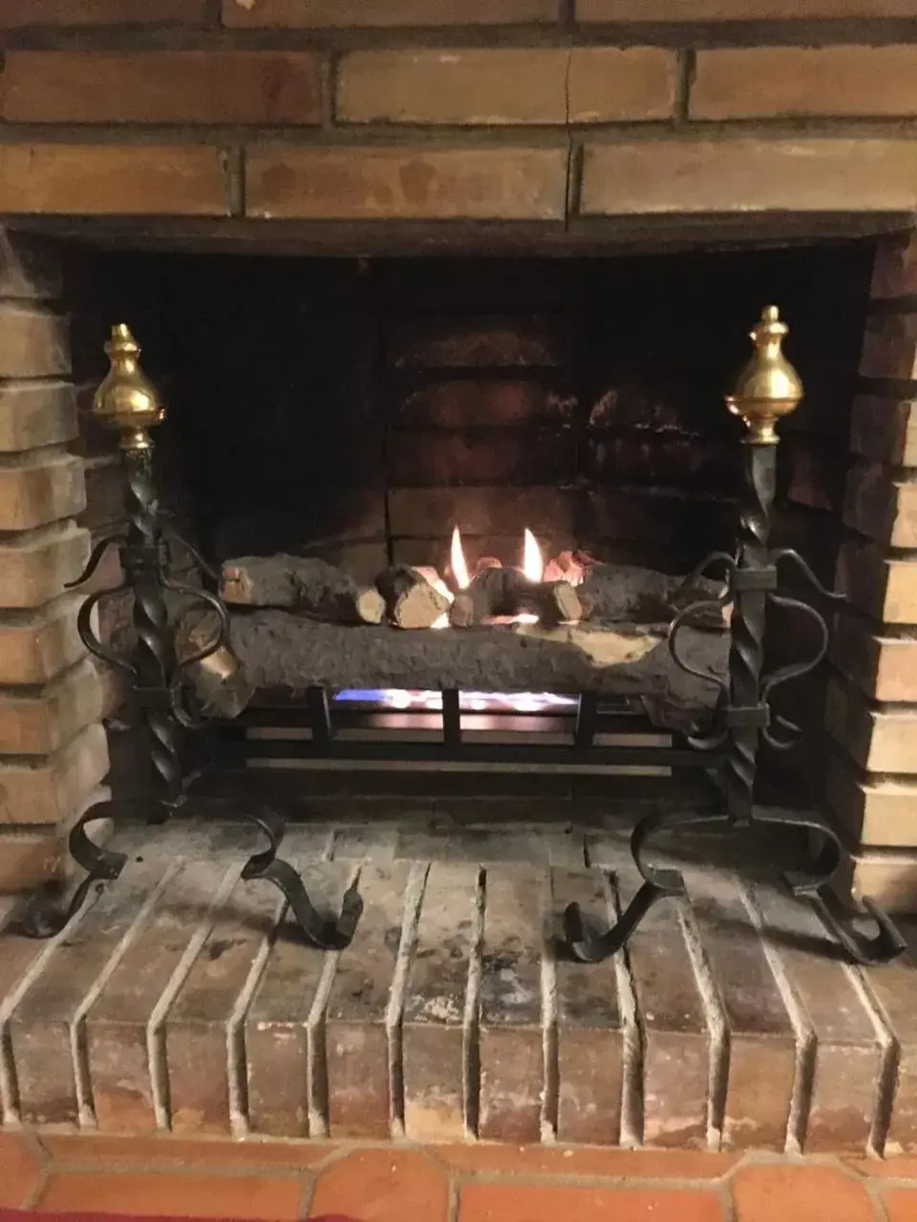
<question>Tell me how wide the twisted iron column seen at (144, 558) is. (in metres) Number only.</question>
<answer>0.038</answer>
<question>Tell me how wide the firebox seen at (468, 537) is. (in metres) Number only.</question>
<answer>0.743</answer>
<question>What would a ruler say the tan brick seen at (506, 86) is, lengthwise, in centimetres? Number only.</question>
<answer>27.8</answer>
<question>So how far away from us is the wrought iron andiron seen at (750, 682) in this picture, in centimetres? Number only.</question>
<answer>128.8</answer>
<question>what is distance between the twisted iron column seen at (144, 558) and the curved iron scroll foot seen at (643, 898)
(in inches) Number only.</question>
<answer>20.5</answer>
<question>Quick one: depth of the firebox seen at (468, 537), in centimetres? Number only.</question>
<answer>167.6</answer>
